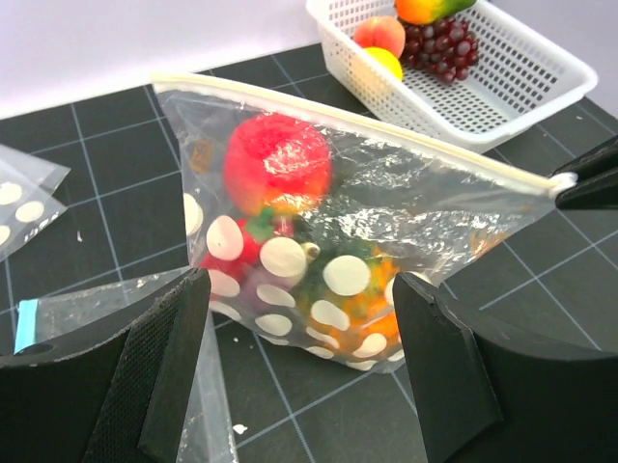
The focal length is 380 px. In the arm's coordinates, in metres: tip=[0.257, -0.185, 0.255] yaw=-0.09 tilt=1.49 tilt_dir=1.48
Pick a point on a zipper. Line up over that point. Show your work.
Zipper: at (357, 125)
Spot straight below the gripper: (288, 404)
Gap right in the picture ≈ 0.029 m
Gap up in the picture ≈ 0.090 m
Picture right, in the arm's axes = (cos(yaw), sin(yaw)) = (cos(-0.09), sin(-0.09)) = (0.996, -0.090)
Picture up, in the arm's axes = (-sin(yaw), cos(yaw)) = (0.090, 0.996)
Move = gap right * picture right + gap up * picture up = 0.029 * (0.996, -0.090) + 0.090 * (0.090, 0.996) = (0.037, 0.087) m
Goal = tip + move = (0.257, -0.185) + (0.037, 0.087) = (0.294, -0.098) m
Length of the move = sqrt(0.037^2 + 0.087^2) = 0.095 m
Lined up already (within 0.02 m)? 0.095 >= 0.02, so no
